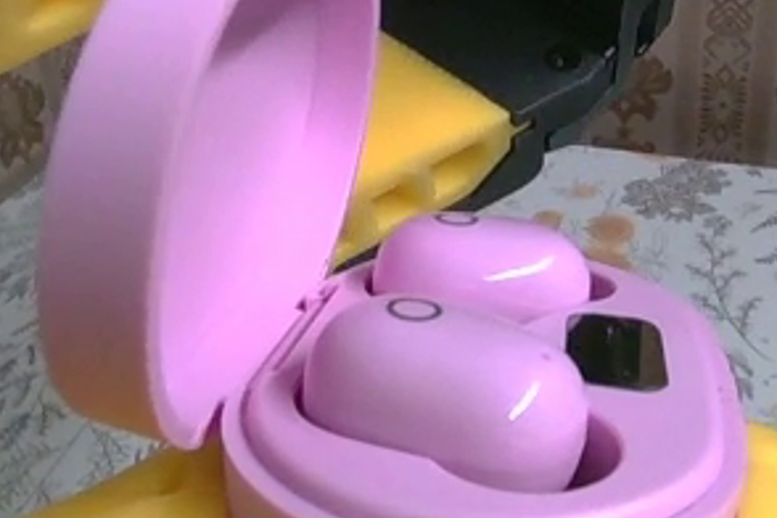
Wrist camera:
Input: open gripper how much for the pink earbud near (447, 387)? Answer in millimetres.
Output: It's about 11 mm across.
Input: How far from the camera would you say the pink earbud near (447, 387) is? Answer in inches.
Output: Around 2.7 in.
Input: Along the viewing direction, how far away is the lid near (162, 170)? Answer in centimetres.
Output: The lid near (162, 170) sits about 5.8 cm away.
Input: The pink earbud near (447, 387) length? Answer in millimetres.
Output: I'd put the pink earbud near (447, 387) at 20 mm.
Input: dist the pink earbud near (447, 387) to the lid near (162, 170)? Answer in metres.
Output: Close to 0.024 m.
